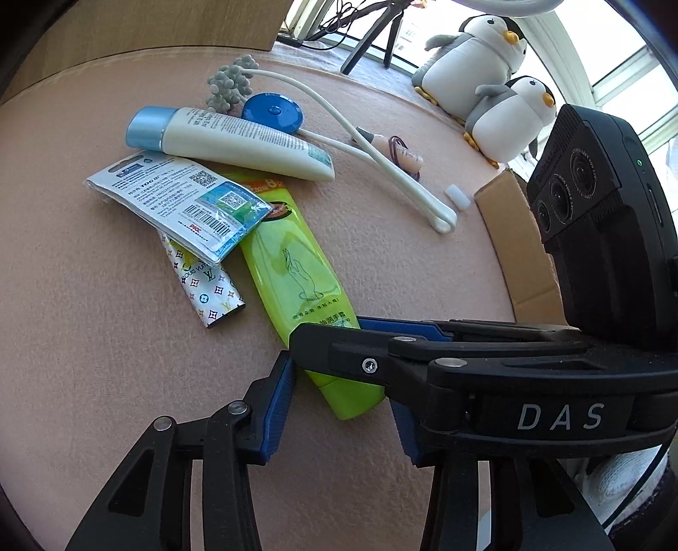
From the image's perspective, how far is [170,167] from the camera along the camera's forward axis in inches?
4.54

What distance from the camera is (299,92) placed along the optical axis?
21.7cm

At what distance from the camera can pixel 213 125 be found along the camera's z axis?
0.120m

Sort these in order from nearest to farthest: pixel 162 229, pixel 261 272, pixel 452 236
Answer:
pixel 162 229, pixel 261 272, pixel 452 236

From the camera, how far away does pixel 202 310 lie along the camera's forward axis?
0.355ft

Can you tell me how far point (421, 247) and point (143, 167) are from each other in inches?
8.19

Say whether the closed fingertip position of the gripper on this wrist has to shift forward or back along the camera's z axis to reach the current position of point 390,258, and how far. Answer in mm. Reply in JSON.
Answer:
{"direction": "forward", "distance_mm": 54}

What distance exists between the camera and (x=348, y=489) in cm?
11.4

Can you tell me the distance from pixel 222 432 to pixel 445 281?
193 mm

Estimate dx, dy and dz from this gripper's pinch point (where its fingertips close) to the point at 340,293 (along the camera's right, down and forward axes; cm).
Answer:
(0.0, -3.2, 0.3)

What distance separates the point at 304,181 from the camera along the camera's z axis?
17.4cm

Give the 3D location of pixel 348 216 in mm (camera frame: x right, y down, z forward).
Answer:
(5, -52, 181)

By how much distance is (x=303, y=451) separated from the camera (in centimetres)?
11.4

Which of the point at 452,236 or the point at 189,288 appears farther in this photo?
the point at 452,236

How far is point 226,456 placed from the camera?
0.054m

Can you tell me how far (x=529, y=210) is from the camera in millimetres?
219

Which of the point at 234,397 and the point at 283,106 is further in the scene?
the point at 283,106

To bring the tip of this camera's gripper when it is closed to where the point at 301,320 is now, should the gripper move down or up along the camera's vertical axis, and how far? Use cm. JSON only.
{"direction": "up", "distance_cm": 2.0}

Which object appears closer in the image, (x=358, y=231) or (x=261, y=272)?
(x=261, y=272)

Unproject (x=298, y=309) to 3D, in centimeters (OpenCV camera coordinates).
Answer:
(-2.0, 0.9, 12.2)

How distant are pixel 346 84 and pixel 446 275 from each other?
0.280 metres

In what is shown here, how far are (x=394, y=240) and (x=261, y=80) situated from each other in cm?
22.1

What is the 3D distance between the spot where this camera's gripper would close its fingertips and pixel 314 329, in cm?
3.7

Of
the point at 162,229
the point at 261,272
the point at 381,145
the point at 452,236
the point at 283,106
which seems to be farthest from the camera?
the point at 452,236

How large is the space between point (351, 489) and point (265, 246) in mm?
142

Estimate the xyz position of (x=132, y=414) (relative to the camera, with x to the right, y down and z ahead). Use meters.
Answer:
(-0.098, 0.059, 0.083)

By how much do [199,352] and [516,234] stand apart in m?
0.306
